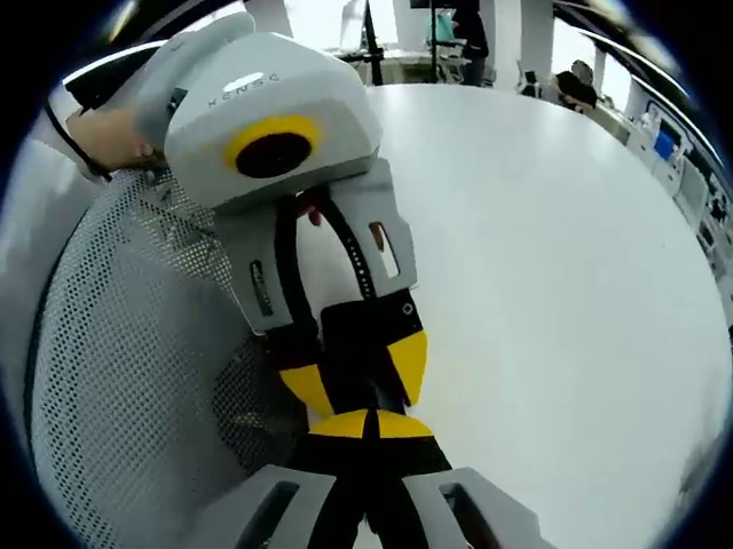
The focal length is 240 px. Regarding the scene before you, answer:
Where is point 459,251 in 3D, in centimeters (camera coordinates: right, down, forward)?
(7.8, -3.4, 19.4)

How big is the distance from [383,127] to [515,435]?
431 millimetres

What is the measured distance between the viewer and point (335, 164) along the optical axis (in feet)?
0.27

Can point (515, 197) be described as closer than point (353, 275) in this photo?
No

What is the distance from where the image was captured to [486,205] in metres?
0.22

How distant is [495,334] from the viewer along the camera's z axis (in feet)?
0.51

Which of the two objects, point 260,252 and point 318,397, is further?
point 318,397

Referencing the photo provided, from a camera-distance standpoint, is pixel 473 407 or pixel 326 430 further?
pixel 473 407

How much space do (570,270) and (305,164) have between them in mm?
239

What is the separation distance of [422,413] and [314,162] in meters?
0.15

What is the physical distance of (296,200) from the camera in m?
0.12

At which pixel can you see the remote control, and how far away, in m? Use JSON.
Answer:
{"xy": [359, 358], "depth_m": 0.142}

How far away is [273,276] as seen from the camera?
0.11 metres

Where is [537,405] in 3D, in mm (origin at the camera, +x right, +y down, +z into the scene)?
(119, 81, 125)

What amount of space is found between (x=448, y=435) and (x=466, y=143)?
363 millimetres

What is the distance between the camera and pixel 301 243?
216 mm

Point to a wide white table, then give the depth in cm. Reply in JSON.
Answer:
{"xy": [550, 263], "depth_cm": 17.8}

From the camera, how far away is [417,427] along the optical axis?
8.7cm

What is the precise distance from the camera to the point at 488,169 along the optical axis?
0.824ft
